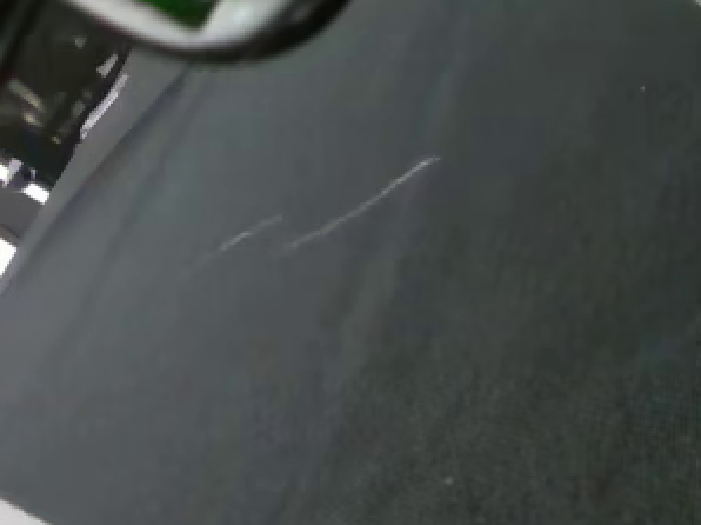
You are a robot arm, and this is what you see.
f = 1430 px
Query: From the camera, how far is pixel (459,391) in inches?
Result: 7 inches.
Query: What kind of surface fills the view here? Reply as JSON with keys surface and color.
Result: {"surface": "fabric-like", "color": "dark grey"}
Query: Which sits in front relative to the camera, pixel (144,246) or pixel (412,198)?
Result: Pixel (412,198).
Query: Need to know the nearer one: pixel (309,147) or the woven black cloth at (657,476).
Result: The woven black cloth at (657,476).
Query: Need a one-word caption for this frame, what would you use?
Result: Fabric
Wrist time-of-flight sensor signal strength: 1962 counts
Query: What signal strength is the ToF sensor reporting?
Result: 1962 counts
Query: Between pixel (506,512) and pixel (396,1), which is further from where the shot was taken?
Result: Pixel (396,1).
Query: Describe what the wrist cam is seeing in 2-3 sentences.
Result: Most of the view is a dark grey, fabric-like surface with two thin pale streaks near the middle. A blurry, curved black and light-coloured edge with a bit of green inside it pokes in at the top. The upper left corner has a cluttered dark area with some bright, shiny bits.
